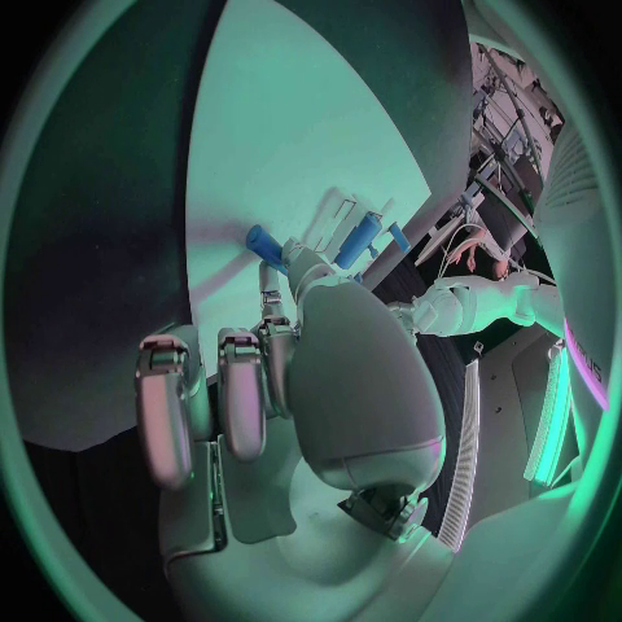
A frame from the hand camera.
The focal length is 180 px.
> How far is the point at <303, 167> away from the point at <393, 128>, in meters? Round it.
0.09 meters
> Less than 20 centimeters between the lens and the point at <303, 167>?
yes
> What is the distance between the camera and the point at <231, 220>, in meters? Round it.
0.10 meters
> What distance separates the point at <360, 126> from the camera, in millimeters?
97 millimeters
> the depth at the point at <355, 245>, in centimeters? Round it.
17 centimeters
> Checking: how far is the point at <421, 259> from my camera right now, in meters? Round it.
1.55 meters
